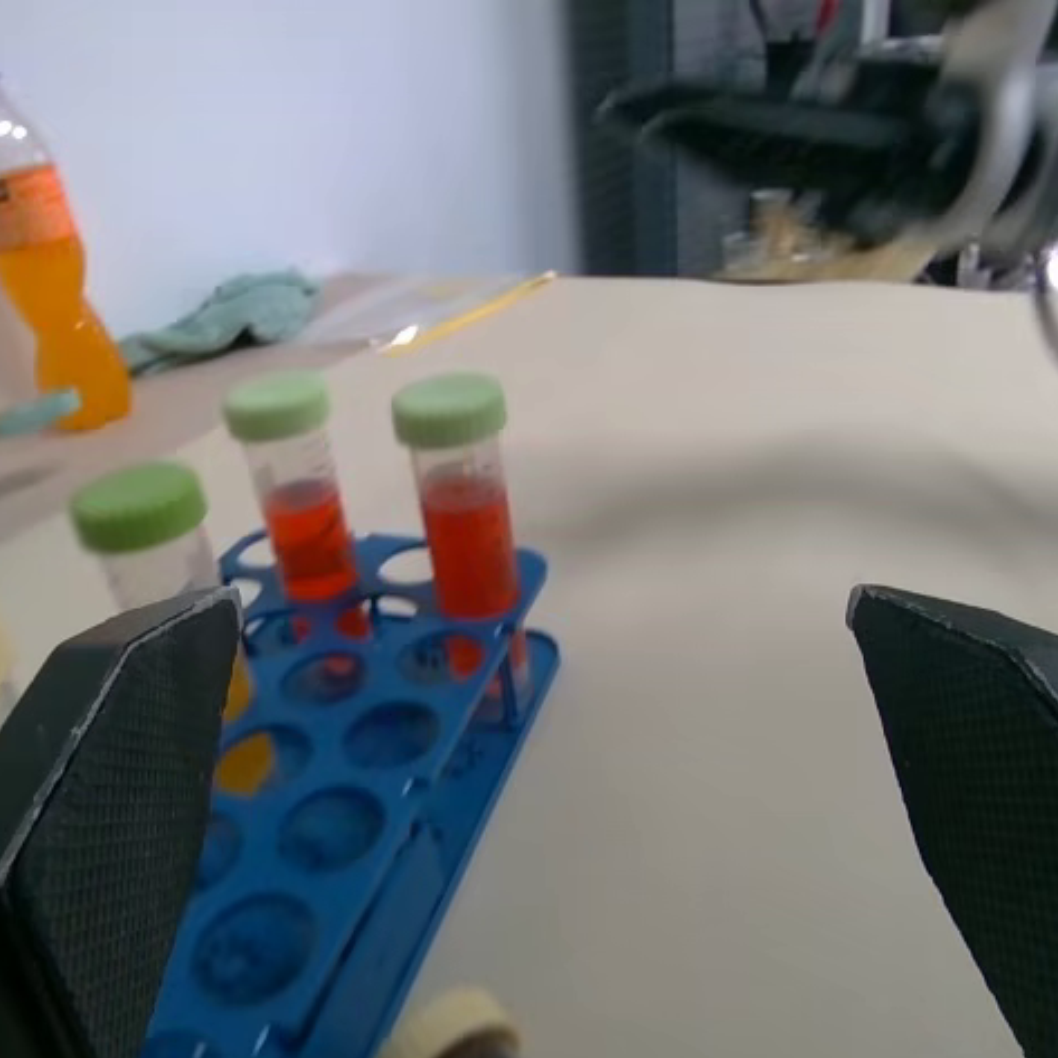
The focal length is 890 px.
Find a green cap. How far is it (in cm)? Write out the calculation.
Location: (137, 508)
Edges: (77, 528), (200, 487)
Apparent size = sqrt((200 - 77)^2 + (528 - 487)^2) = 130 px
Physical size: about 3.1 cm
Distance = focal length * physical size / apparent size = 890 * 3.1 / 130 = 21.2 cm
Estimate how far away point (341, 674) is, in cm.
27.5
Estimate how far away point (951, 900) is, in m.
0.082
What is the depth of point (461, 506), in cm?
26.8
